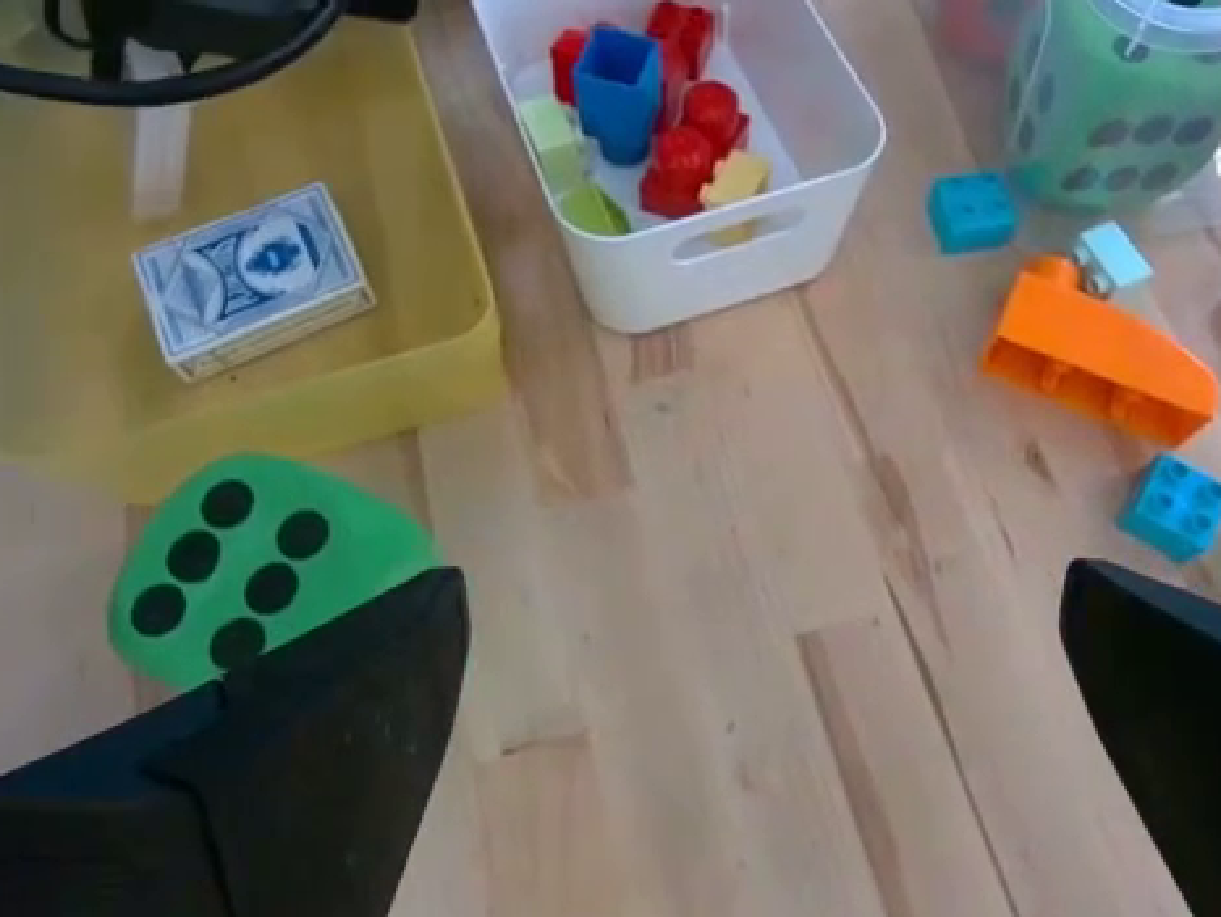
[request] Excluding the object nearer the right edge of the view, which one remains, the blue block @ [1177, 501] or the green die @ [271, 548]?
[reply] the green die
[request] To start with the rightmost of the two items in the image, which should the arm pick up, the green die @ [271, 548] or the blue block @ [1177, 501]?
[reply] the blue block
